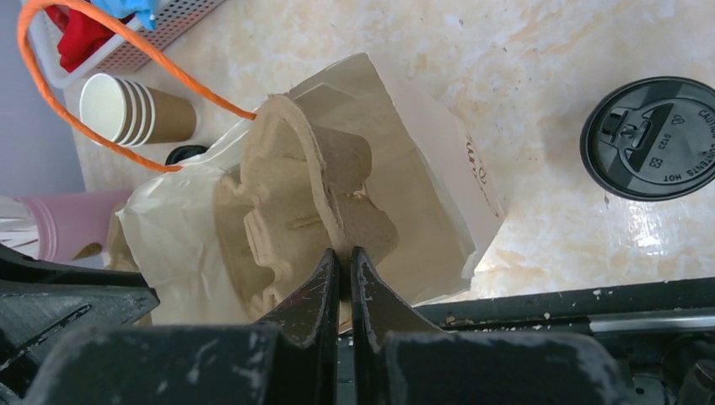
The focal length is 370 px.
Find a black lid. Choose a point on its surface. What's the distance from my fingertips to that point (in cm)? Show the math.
Where the fingertips would meet: pixel (348, 255), depth ≈ 14.9 cm
Black lid: pixel (648, 128), depth ≈ 25.5 cm
Forward = object depth - fingertip depth = 25.5 - 14.9 = 10.6 cm
Right of the fingertips ≈ 21.0 cm
Down from the fingertips ≈ -7.4 cm
Total distance = sqrt(forward^2 + right^2 + down^2) = sqrt(10.6^2 + 21.0^2 + (-7.4)^2) = 24.7 cm
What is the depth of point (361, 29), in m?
0.44
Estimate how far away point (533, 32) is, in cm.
36.4
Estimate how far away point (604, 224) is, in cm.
35.5
